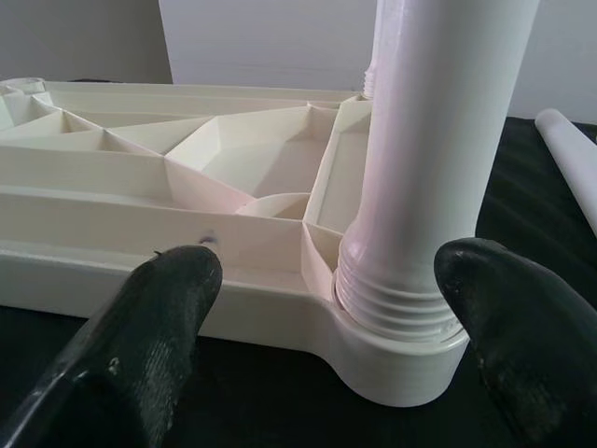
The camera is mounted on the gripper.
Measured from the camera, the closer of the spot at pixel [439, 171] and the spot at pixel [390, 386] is the spot at pixel [439, 171].
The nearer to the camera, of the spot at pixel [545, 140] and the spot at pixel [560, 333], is the spot at pixel [560, 333].
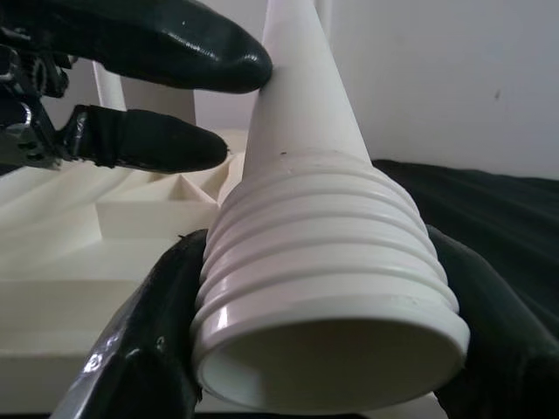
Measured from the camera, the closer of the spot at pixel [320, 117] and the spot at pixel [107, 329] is the spot at pixel [107, 329].
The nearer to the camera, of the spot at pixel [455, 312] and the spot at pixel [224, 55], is the spot at pixel [455, 312].
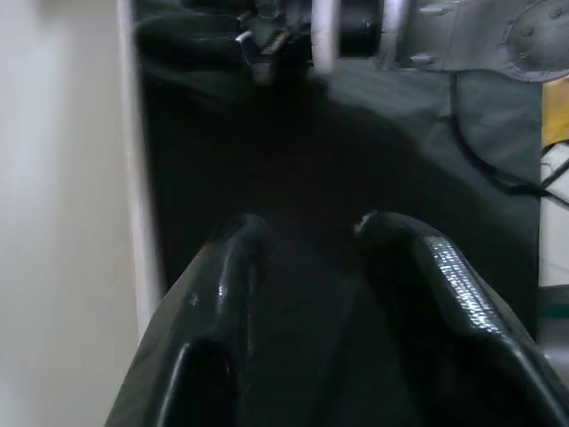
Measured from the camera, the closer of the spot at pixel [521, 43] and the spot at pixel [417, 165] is the spot at pixel [521, 43].
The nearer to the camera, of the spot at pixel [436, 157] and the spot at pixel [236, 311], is the spot at pixel [236, 311].
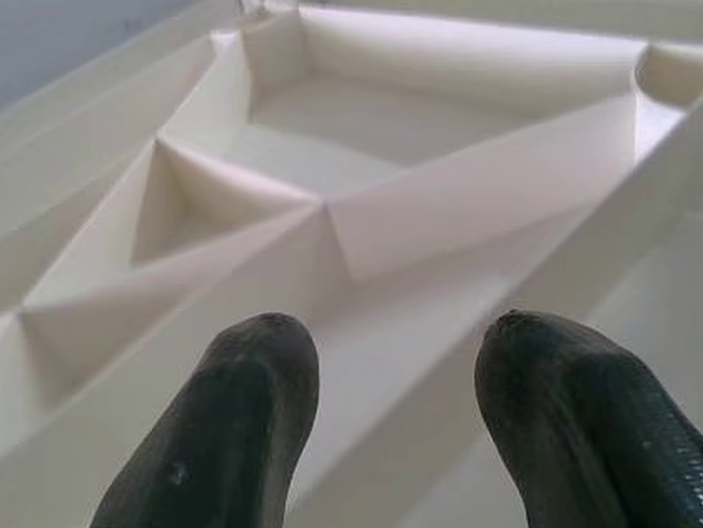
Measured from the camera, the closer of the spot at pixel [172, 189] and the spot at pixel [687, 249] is the spot at pixel [687, 249].
